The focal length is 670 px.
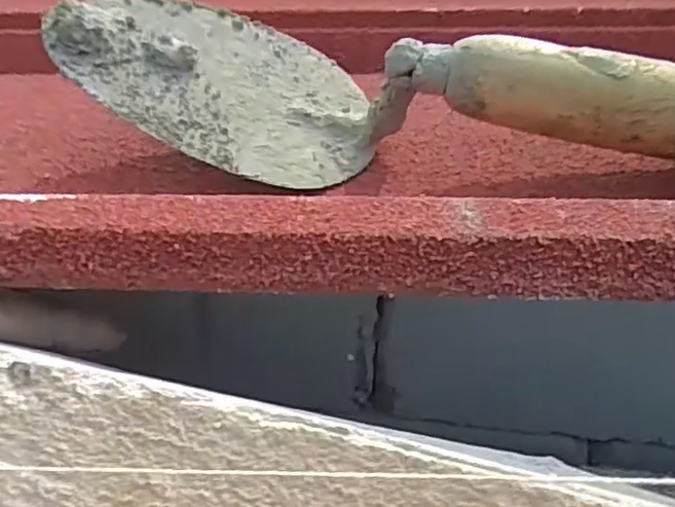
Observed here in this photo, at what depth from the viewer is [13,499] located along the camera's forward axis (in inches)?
6.02

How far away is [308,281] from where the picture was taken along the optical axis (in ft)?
0.572

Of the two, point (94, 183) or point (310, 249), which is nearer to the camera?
point (310, 249)

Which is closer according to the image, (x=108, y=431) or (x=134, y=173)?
(x=108, y=431)

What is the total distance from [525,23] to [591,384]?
20.7 cm

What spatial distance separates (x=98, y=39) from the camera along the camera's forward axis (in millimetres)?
258

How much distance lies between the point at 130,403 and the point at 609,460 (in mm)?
239

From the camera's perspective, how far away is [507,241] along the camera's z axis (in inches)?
6.79

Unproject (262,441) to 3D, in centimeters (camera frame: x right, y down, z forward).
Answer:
(-1.7, 4.4, 15.6)

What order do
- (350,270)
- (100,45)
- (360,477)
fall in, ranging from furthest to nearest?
1. (100,45)
2. (350,270)
3. (360,477)

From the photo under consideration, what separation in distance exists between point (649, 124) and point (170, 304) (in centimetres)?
19.4

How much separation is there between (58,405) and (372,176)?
152 mm

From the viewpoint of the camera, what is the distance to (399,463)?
0.509 feet

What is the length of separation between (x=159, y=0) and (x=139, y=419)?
0.195 m

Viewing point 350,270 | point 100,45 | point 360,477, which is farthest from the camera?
point 100,45

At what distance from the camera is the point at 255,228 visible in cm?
17.9

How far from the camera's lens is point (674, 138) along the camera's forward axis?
0.779ft

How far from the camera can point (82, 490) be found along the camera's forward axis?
153 millimetres

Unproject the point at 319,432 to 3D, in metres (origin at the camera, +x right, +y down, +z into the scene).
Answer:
(-0.004, 0.042, 0.157)

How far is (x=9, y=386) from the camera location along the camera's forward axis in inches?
6.33

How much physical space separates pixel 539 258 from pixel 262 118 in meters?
0.142

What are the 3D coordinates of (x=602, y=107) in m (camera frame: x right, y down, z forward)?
(0.094, -0.052, 0.234)

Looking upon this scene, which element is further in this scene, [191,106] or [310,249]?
[191,106]
